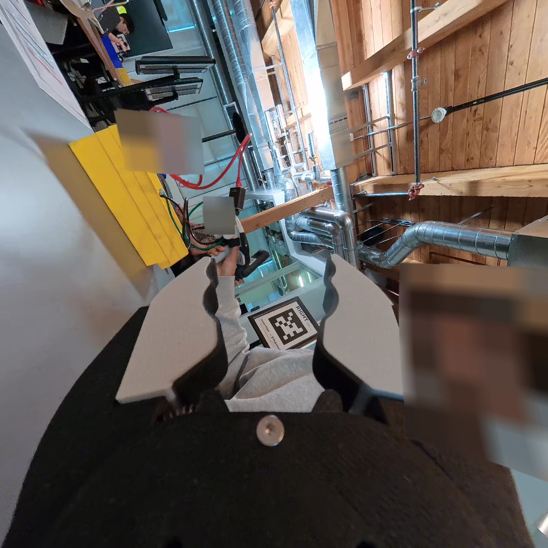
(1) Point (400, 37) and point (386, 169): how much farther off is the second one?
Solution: 1.14 m
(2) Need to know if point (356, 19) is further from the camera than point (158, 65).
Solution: Yep
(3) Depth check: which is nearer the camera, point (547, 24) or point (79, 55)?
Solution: Point (547, 24)
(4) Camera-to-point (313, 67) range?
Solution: 2.40 m
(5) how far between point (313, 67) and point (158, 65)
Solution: 2.15 m
